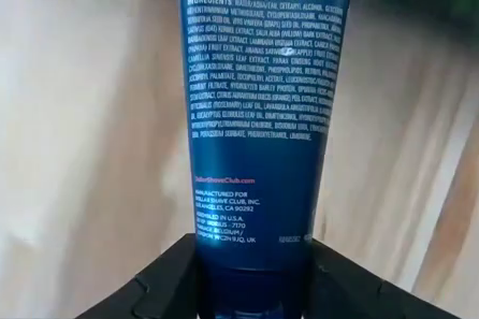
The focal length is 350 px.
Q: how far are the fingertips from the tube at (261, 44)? The gap is 6.3 cm.
